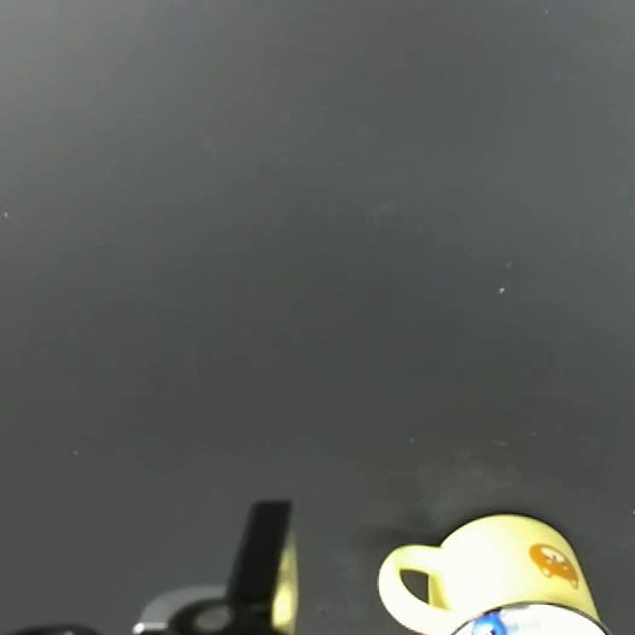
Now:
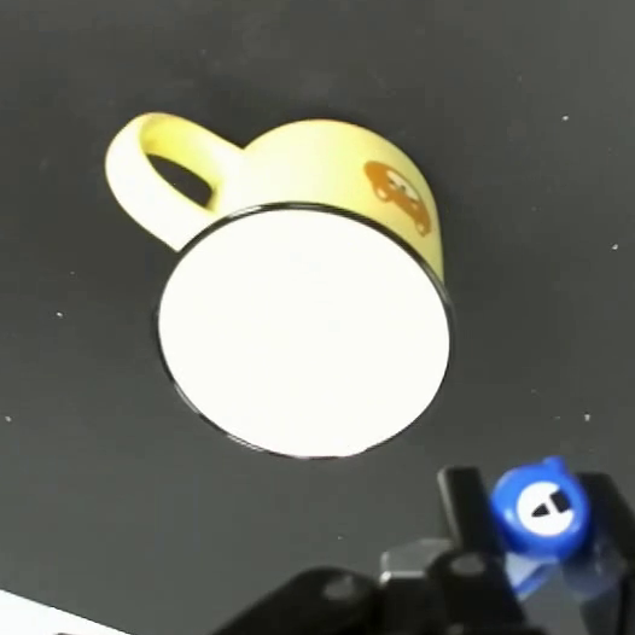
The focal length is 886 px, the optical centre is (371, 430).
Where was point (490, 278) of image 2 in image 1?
[613, 570]
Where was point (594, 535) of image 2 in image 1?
on the gripper
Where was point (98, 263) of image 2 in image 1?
[359, 620]
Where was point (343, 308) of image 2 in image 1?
out of view
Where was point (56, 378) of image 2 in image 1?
out of view
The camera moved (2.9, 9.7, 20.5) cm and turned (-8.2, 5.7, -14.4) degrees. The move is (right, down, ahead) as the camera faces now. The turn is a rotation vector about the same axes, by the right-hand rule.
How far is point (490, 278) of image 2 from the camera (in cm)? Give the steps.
Match in image 1: (613, 570)
Lens distortion: small
Corrected for the turn = (613, 570) rotated by (8.2, -5.7, 14.4) degrees = (493, 485)
Shift in y = 485 - 278 = 207 px
Pixels from centre = 485 - 430 = 55 px
Depth = (focal length · move down - pixels from centre · move ahead) / shift = (886 · 9.7 - 55 · 20.5) / 207 = (8594.2 - 1127.5) / 207 = 7466.7 / 207 = 36.1 cm
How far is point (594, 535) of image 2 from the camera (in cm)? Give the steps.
Match in image 1: it moves with the camera, so can't triangulate
Estimated depth ≈ 15.1 cm
